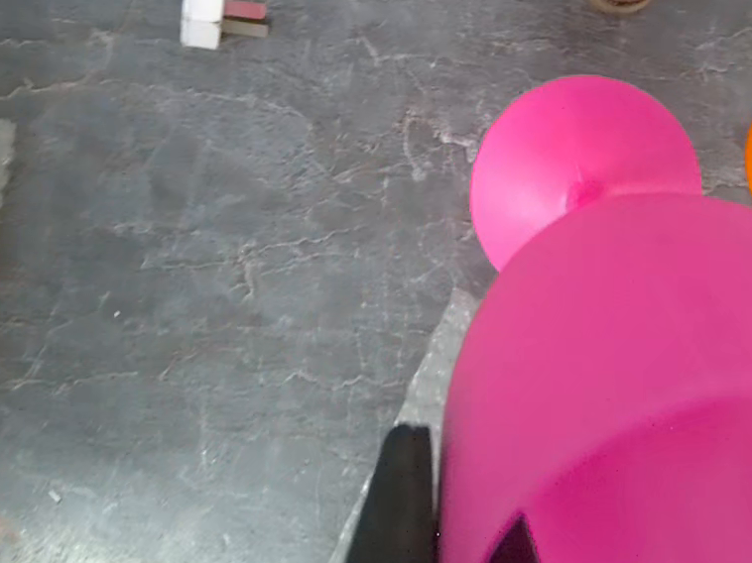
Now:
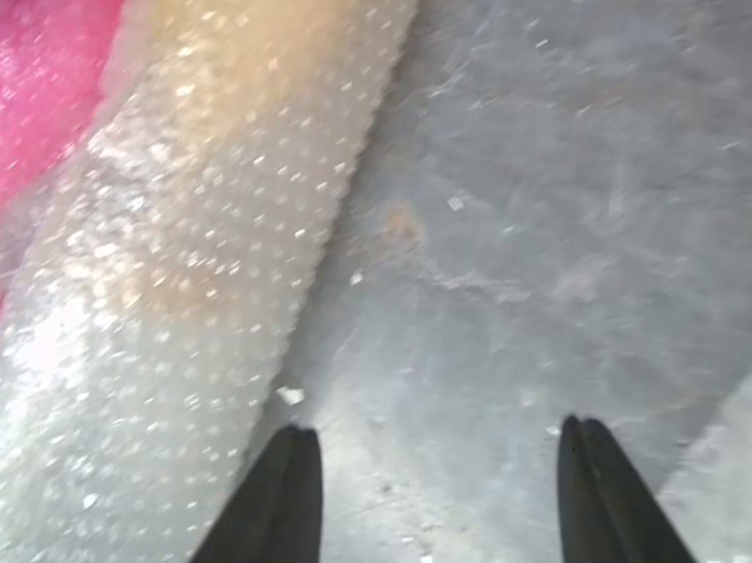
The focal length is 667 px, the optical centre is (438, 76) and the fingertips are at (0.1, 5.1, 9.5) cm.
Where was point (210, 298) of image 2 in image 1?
out of view
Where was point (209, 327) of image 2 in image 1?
out of view
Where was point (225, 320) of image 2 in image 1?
out of view
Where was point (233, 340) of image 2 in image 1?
out of view
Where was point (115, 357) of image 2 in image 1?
out of view
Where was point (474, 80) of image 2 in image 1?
[56, 364]
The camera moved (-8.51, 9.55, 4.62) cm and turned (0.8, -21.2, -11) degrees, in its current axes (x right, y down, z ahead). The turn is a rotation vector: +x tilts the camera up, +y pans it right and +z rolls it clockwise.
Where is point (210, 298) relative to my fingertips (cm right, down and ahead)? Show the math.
In image 1: out of view, so can't triangulate
Depth by eye ≈ 24.5 cm
Right of the camera ≈ -8.4 cm
Down from the camera ≈ 7.6 cm
From the fingertips = (right, down, depth) − fingertips = (-8.4, 7.6, 24.5) − (0.1, 5.1, 9.5) = (-8.5, 2.5, 15.0) cm
Between the fingers? no
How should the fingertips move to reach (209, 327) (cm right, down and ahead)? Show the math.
In image 1: out of view, so can't triangulate
Depth by eye ≈ 24.7 cm
Right of the camera ≈ -8.5 cm
Down from the camera ≈ 8.7 cm
From the fingertips = (right, down, depth) − fingertips = (-8.5, 8.7, 24.7) − (0.1, 5.1, 9.5) = (-8.6, 3.6, 15.2) cm
Between the fingers? no
